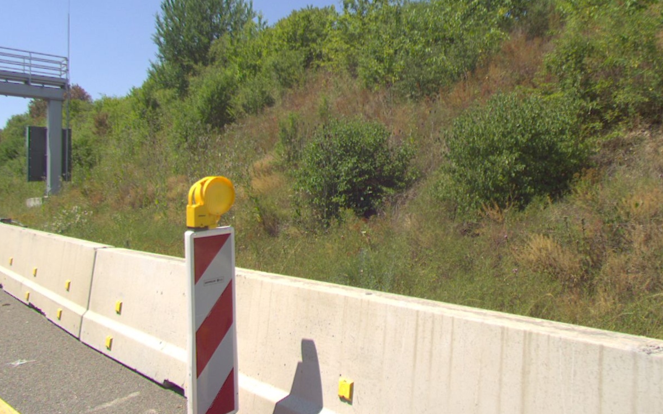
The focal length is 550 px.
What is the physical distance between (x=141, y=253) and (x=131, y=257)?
0.61 ft

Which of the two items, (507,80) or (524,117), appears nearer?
(524,117)

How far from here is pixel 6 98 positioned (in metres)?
24.4

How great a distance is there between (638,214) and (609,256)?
606 millimetres

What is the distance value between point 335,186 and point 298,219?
3.22ft

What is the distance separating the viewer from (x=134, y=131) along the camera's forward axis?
27.9m

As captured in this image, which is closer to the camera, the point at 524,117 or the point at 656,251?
the point at 656,251

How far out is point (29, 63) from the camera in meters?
24.2

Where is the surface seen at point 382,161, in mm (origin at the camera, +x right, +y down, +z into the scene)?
(947, -814, 10119)

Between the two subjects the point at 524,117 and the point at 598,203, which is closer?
the point at 598,203

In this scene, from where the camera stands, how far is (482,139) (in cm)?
849

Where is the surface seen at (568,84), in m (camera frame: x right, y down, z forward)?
(4.05, -2.03, 9.22)

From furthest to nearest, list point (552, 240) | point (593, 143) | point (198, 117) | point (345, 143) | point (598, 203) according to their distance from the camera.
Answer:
point (198, 117)
point (345, 143)
point (593, 143)
point (598, 203)
point (552, 240)

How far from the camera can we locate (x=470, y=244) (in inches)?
288

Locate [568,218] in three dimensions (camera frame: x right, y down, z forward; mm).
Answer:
(3066, 138, 7037)

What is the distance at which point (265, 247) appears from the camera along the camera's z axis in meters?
10.3

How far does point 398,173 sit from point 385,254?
9.25 feet

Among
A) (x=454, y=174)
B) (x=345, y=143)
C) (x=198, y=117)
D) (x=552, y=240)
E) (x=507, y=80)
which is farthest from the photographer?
(x=198, y=117)

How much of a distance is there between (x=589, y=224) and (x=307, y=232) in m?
5.43

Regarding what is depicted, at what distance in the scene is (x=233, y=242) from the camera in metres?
11.0

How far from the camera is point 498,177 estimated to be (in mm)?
7952

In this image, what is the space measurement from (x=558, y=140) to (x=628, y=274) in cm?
253

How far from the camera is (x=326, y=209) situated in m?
10.5
